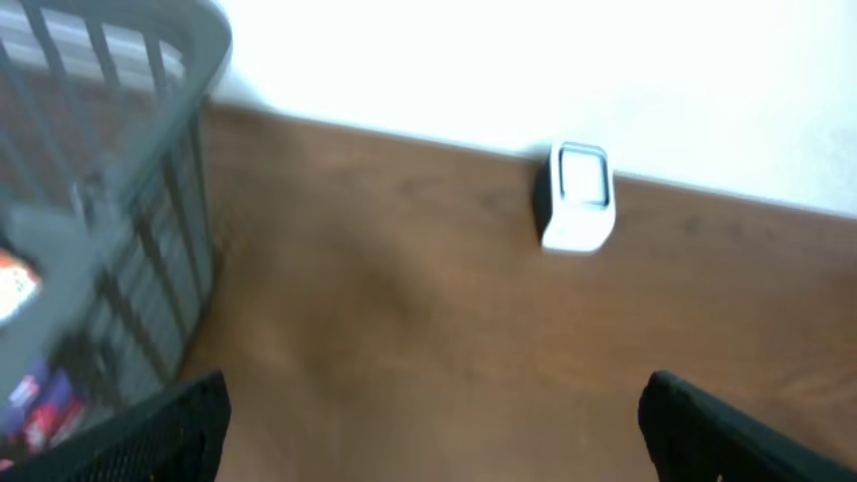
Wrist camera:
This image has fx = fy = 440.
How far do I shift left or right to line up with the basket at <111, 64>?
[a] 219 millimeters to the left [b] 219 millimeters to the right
[a] 219 millimeters to the left
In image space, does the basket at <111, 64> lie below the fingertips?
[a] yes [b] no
[b] no
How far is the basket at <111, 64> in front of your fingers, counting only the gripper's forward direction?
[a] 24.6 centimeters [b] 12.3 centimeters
[a] 24.6 centimeters
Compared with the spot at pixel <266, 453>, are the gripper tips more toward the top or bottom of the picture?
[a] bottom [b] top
[b] top
